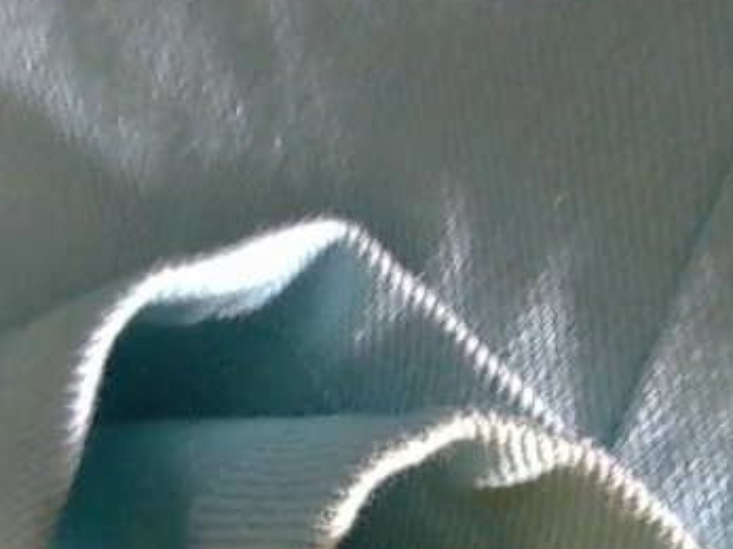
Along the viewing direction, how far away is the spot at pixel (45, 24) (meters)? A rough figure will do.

0.11 m

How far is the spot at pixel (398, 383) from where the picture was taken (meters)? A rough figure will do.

0.09 m

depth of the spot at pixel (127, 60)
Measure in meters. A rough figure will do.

0.11 m

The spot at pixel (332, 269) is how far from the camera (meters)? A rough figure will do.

0.10 m

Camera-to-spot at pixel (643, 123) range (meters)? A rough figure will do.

0.08 m

